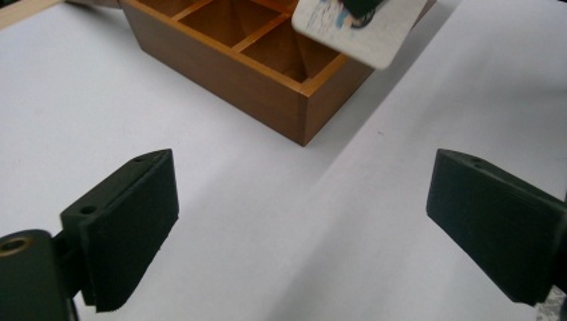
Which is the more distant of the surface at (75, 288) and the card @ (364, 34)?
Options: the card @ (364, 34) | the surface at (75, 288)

the card @ (364, 34)

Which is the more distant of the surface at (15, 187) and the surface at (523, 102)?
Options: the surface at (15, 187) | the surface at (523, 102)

the surface at (523, 102)

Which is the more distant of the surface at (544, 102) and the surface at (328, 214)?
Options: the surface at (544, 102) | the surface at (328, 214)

the surface at (544, 102)

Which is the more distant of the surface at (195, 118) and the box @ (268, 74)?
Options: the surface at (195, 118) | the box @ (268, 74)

the surface at (195, 118)

